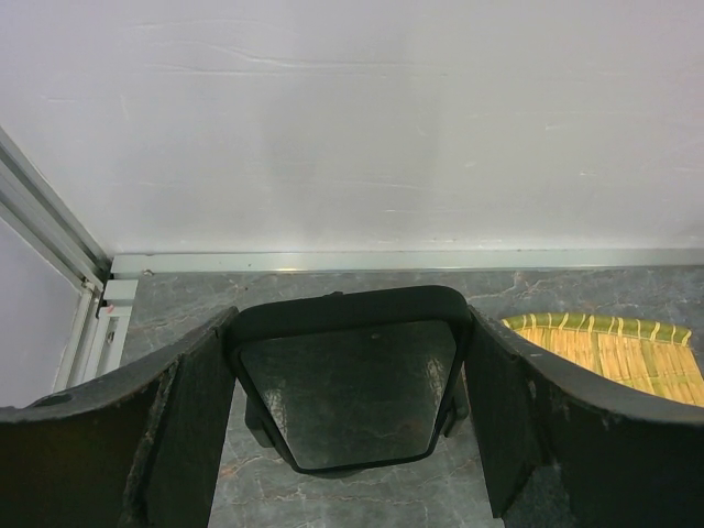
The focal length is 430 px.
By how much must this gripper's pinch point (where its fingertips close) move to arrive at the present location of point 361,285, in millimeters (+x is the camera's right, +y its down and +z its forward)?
(5, 1, 273)

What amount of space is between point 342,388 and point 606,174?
0.341m

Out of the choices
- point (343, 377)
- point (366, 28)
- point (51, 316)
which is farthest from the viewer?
point (51, 316)

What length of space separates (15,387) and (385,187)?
34.5 cm

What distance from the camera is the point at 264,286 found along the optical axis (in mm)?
415

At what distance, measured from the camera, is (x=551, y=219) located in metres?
0.430

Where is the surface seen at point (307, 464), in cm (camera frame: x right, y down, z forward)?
(-2.5, 9.9, 21.3)

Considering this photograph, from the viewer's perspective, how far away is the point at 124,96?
0.937ft

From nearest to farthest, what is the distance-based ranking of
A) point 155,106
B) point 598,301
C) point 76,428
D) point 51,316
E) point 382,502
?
point 76,428, point 155,106, point 382,502, point 51,316, point 598,301

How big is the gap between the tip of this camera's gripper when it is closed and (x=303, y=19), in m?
0.193

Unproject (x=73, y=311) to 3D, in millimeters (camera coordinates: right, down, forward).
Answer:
(-279, 45, 417)

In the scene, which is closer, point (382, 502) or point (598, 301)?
point (382, 502)

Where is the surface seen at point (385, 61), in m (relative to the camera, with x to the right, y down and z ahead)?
(0.017, -0.131, 0.275)

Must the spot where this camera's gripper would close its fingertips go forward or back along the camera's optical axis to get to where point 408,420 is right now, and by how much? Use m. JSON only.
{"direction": "forward", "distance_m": 0.034}

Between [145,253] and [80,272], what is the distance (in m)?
0.061

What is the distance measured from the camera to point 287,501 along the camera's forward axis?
0.324m

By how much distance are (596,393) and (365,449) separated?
0.487 feet

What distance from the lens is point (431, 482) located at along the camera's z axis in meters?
0.337

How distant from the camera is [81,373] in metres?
0.377

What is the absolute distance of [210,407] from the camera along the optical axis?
0.116m

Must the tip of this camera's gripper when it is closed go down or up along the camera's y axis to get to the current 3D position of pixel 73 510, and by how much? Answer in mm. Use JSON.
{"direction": "down", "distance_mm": 18}

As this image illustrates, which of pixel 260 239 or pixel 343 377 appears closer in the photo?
pixel 343 377

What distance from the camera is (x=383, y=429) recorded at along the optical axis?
0.188 meters

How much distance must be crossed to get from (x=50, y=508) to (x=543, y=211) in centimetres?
43.2

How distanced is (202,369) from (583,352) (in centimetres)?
36.5

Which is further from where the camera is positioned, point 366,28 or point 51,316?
point 51,316

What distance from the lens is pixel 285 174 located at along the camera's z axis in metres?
0.358
